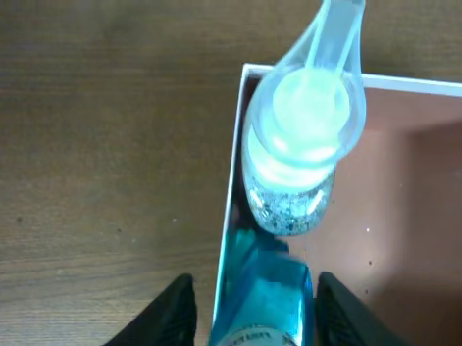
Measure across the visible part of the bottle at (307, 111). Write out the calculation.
Physical size ≈ 3.6 cm
Edges: (257, 88), (359, 136)
Size in the image = √((359 − 257)² + (136 − 88)²) = 113 px
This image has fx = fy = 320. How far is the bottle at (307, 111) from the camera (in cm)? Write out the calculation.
Distance = focal length × physical size ÷ size in the image = 320 × 3.6 ÷ 113 = 10.2 cm
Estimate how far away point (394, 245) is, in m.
0.254
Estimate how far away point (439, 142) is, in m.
0.264
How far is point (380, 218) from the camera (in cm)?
25.8
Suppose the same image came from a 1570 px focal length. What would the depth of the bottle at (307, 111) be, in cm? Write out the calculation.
Distance = focal length × physical size ÷ size in the image = 1570 × 3.6 ÷ 113 = 50.0 cm
